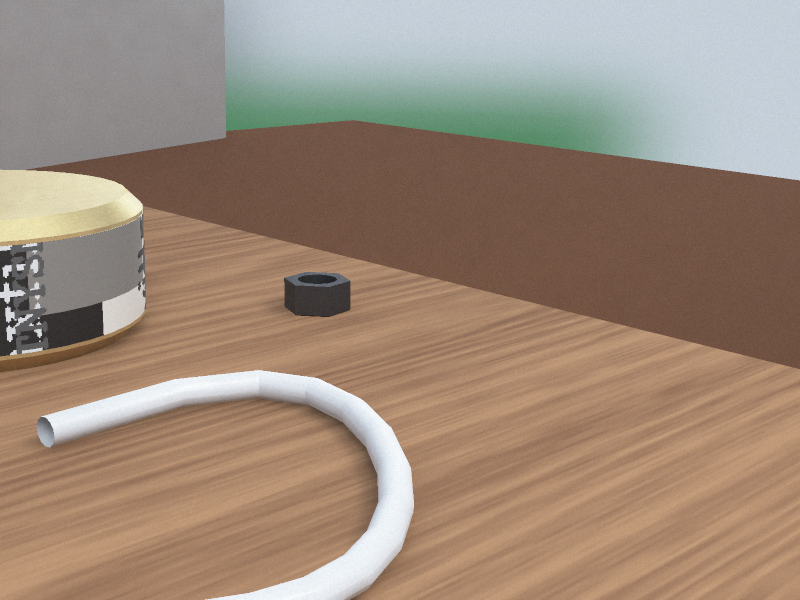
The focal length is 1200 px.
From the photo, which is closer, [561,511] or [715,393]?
[561,511]

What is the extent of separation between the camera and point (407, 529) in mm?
193

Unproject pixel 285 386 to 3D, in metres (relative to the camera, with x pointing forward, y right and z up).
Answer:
(0.255, -0.024, -0.018)

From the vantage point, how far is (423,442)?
0.24 metres

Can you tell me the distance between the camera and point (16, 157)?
14.841 ft

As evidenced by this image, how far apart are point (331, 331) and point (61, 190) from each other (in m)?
0.08

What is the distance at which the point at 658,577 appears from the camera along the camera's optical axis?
0.606 feet

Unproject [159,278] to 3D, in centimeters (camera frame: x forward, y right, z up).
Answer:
(36.2, -7.3, 0.6)

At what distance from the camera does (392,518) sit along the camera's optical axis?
0.19 metres

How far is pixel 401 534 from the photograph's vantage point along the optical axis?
0.19 meters

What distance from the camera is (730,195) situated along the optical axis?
14.282 feet

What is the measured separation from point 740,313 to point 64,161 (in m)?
2.96

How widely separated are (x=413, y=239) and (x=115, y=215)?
10.481 feet

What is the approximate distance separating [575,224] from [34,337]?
354.6 centimetres

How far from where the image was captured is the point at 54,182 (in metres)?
0.32

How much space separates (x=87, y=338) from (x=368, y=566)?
129 mm

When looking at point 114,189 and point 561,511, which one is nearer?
point 561,511

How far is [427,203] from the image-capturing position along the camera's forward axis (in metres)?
4.06

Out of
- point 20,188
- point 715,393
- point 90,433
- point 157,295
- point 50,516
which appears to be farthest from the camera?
point 157,295

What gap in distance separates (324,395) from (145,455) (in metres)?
0.04

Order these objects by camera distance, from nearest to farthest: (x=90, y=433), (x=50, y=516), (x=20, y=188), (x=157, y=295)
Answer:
1. (x=50, y=516)
2. (x=90, y=433)
3. (x=20, y=188)
4. (x=157, y=295)

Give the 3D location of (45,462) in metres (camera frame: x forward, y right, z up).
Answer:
(0.223, -0.066, -0.030)
